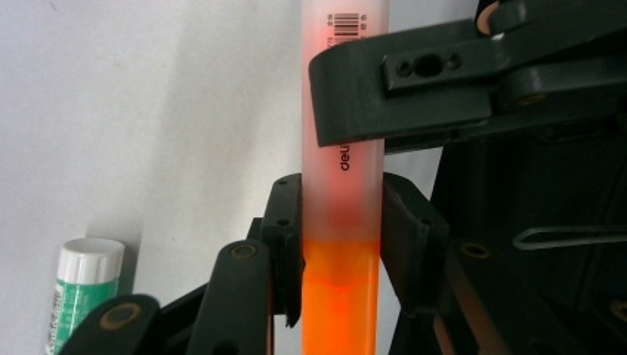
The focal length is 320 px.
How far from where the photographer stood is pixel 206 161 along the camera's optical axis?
0.556 feet

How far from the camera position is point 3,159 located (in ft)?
0.49

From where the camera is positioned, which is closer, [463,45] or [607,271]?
[463,45]

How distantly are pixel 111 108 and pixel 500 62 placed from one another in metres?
0.17

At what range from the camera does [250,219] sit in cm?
17.7

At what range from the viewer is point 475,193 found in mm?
208

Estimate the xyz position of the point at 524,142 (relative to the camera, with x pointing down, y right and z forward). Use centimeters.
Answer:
(-2.3, 13.9, 21.1)

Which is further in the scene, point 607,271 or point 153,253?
point 607,271

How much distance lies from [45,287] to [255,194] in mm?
113

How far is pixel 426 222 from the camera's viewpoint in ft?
0.23

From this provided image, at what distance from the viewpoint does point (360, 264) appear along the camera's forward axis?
0.277 ft

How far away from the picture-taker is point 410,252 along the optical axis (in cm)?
7.2

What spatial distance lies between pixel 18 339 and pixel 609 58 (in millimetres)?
250

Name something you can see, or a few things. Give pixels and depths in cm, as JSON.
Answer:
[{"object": "glue stick", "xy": [83, 292], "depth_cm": 14.1}]

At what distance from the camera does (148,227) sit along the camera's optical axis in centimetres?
16.7

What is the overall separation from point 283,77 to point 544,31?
0.427 feet

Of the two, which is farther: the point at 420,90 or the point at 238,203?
the point at 238,203

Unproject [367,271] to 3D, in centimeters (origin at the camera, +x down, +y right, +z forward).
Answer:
(2.5, 1.4, 8.6)
